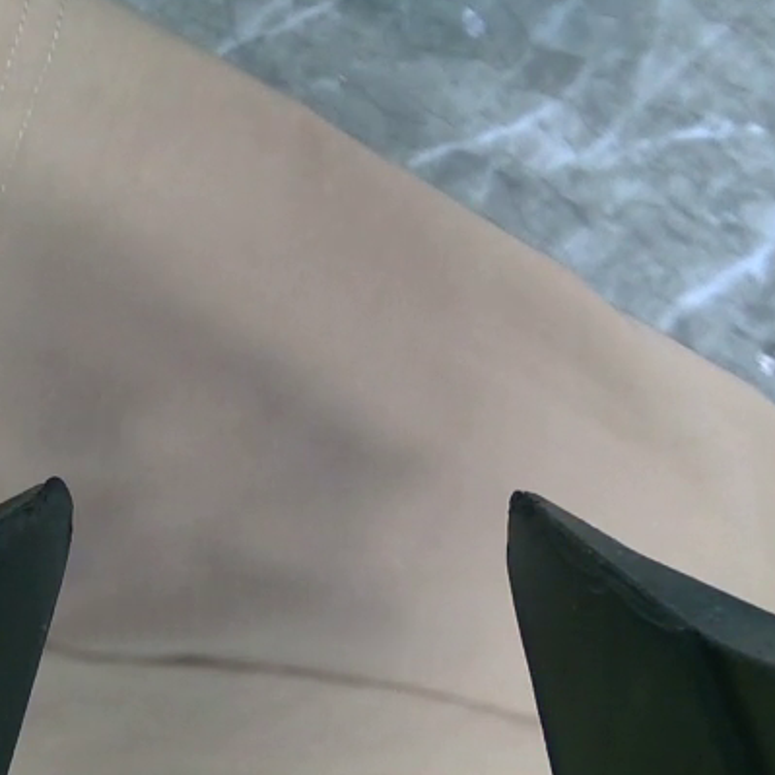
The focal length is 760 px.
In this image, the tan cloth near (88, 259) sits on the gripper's left.
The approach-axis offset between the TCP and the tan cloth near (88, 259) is 7 cm.
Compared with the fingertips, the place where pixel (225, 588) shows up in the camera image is lower.
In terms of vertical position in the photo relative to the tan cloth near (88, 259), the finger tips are further down.
